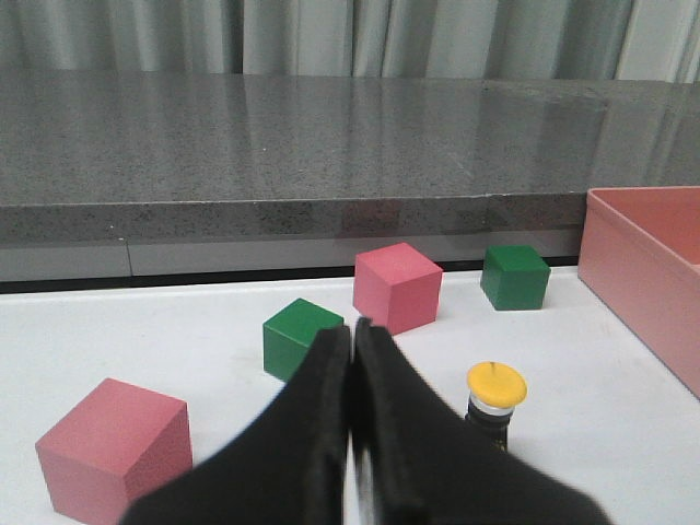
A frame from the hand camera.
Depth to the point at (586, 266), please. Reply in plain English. Relative to the camera, the point at (586, 266) sits at a depth of 59.8 centimeters.
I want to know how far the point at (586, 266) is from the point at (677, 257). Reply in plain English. The vector from the point at (586, 266) to the point at (677, 257) has a length of 15.0 centimeters.
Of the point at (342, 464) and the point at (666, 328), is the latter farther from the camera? Yes
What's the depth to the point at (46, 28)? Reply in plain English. The camera is separated from the point at (46, 28) by 101.7 centimeters.
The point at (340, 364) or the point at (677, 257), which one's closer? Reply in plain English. Checking the point at (677, 257) against the point at (340, 364), the one with less depth is the point at (340, 364).
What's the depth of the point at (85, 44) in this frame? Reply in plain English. Relative to the camera, the point at (85, 44) sits at a depth of 103.9 centimeters.
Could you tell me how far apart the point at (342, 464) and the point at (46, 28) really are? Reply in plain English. Measured point to point, the point at (342, 464) and the point at (46, 28) are 117.4 centimeters apart.
